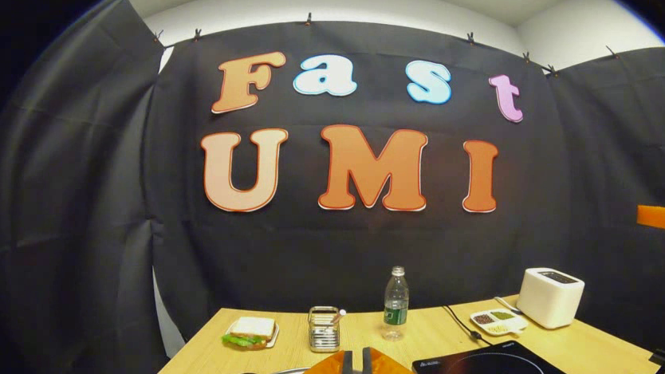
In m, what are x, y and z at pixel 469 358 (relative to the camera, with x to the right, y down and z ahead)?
(0.282, 0.395, 0.356)

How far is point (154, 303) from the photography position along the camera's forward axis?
661 millimetres

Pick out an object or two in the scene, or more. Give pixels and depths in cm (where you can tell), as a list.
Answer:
- wire basket (323, 328)
- sandwich plate (253, 332): 52.6 cm
- water bottle (395, 303)
- divided dish (497, 322): 52.5 cm
- white toaster (551, 297): 45.4 cm

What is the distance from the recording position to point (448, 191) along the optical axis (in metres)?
0.808

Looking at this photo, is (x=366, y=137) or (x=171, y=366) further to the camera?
(x=366, y=137)

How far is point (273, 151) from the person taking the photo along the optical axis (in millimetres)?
850

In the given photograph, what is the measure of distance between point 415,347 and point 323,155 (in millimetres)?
711

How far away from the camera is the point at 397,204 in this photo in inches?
32.36

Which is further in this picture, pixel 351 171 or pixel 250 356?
pixel 351 171

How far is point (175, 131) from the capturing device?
0.859m

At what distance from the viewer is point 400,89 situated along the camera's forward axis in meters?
0.840

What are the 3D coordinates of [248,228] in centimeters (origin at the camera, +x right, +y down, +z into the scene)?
(-29.7, 15.6, 84.9)

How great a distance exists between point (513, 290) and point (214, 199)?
121.9 centimetres

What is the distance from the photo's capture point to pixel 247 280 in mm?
842

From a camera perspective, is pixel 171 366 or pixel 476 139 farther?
pixel 476 139

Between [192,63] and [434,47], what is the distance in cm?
100.0

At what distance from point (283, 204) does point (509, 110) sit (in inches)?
37.41

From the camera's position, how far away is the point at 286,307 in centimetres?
82.9
